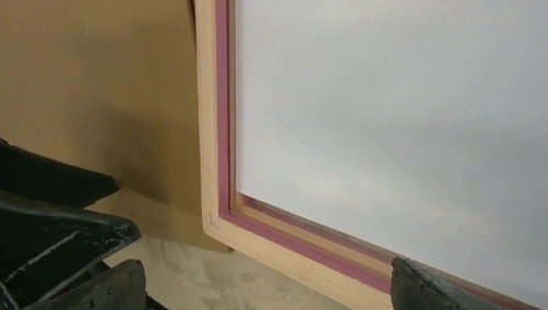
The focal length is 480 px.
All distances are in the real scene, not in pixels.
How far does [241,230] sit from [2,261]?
132 mm

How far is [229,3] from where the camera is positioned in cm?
23.9

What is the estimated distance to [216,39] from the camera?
0.776ft

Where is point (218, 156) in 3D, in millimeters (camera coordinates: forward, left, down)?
(251, 29, 1)

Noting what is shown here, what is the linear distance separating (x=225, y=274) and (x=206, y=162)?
3.32 inches

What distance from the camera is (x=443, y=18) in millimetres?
172

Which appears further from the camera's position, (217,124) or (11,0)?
(11,0)

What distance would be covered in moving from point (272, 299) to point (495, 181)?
0.150 meters

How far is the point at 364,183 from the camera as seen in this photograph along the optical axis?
0.206 meters

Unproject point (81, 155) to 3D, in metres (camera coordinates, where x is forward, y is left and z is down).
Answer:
(0.412, 0.168, 0.001)

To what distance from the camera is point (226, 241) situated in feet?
0.841

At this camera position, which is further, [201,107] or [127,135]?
[127,135]

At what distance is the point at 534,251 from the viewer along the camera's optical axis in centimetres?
16.3

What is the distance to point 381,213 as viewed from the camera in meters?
0.201

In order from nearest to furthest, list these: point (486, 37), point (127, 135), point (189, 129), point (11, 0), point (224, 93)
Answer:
point (486, 37) → point (224, 93) → point (189, 129) → point (127, 135) → point (11, 0)

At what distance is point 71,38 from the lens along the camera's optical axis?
1.242 feet

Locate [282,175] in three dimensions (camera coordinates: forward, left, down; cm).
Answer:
(24.1, -0.4, 1.1)

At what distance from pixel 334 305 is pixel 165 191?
0.146 meters

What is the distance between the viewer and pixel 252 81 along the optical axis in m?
0.245

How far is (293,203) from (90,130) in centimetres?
22.8

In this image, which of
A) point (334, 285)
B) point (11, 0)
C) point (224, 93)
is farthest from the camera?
point (11, 0)

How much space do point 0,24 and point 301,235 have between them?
1.385 feet

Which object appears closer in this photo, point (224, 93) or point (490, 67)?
point (490, 67)
